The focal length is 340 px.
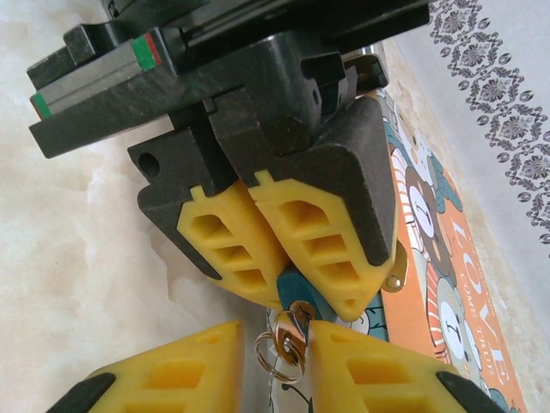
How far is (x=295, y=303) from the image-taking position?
0.099 metres

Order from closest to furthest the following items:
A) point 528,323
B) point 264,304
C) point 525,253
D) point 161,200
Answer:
point 161,200 < point 264,304 < point 528,323 < point 525,253

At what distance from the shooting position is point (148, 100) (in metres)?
0.067

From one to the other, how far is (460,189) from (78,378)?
446 millimetres

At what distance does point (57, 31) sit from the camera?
17.9cm

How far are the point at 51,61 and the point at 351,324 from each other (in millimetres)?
118

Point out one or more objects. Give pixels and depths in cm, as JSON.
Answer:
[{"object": "key", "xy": [298, 321], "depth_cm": 9.6}]

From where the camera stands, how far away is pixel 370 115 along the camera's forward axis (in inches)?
3.51

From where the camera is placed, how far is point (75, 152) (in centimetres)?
16.0

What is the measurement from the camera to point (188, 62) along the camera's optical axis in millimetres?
64

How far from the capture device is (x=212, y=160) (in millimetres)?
78

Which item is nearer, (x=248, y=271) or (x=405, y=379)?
(x=405, y=379)

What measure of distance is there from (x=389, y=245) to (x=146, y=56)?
6.7cm

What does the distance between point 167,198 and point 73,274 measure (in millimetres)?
85

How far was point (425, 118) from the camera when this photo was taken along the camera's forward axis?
460 millimetres

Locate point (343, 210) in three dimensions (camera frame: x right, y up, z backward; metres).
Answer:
(0.015, 0.000, -0.073)

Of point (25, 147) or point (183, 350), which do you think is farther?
point (25, 147)

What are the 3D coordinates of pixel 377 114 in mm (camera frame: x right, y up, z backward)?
(29, 27, -95)
